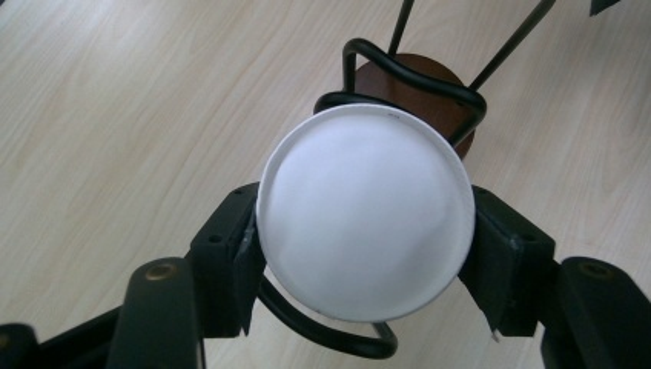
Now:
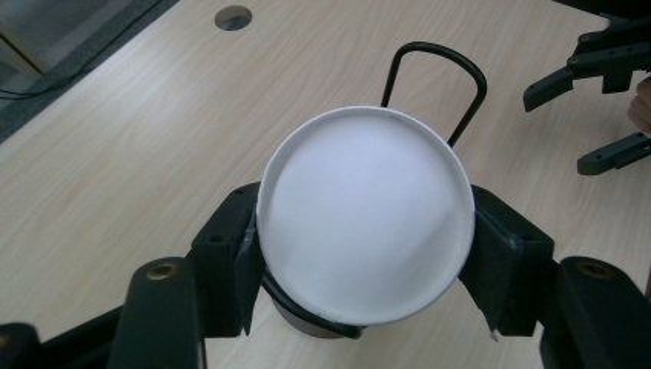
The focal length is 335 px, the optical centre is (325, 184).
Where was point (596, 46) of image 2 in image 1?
out of view
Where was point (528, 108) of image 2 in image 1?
[594, 10]
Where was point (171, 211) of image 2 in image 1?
[145, 171]
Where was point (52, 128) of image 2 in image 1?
out of view
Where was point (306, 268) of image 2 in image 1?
moved
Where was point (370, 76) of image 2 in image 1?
out of view
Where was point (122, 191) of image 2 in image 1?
[82, 150]
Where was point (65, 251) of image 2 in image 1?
[28, 226]
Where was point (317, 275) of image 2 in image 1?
moved
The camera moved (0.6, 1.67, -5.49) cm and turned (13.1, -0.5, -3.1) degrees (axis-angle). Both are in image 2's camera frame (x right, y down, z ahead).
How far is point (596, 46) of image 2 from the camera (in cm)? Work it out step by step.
Same point in image 1: out of view, so can't triangulate
Depth by eye ≈ 26.7 cm
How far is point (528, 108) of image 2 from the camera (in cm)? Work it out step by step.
Same point in image 1: (594, 10)
Lens distortion: small
Corrected for the turn = (594, 10) rotated by (-13.1, 0.5, 3.1) degrees = (583, 111)
Parallax in x = 583 - 528 = 55 px
Pixels from centre = 583 - 325 = 258 px
Depth = (focal length × move right - pixels from centre × move ahead) / parallax = (335 × 0.6 - 258 × (-5.49)) / 55 = (201 - (-1416.42)) / 55 = 1617.42 / 55 = 29.4 cm
